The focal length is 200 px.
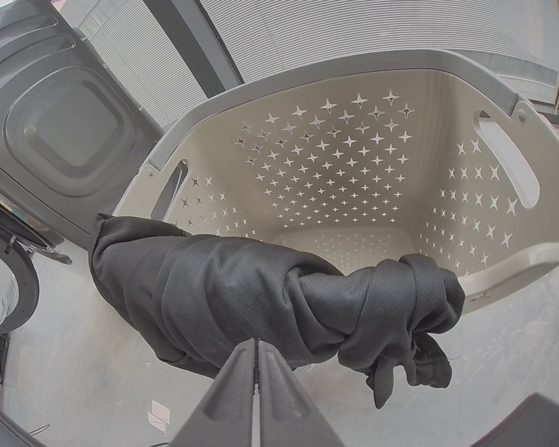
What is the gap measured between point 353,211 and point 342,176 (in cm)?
10.3

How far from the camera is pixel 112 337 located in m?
0.494

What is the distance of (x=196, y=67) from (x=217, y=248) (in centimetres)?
60.5

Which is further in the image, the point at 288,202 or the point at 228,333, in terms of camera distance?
the point at 288,202

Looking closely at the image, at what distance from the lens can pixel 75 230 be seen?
26.1 centimetres

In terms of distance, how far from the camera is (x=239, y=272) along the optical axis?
0.351ft

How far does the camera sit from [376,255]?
1.358ft

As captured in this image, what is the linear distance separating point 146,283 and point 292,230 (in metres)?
0.413

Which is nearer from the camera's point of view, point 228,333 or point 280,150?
point 228,333

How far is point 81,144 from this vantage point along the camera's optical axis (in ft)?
0.907

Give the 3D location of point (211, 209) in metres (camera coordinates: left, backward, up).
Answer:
(0.111, -0.319, 0.025)

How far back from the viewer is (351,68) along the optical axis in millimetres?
205

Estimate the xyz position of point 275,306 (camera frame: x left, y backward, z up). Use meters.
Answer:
(0.001, -0.096, -0.041)

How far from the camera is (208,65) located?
463 mm

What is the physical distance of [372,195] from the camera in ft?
1.209

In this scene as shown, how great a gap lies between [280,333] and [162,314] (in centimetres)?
7.4

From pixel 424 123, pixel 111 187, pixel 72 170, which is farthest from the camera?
pixel 111 187

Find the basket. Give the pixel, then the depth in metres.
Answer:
[344, 74], 0.212 metres
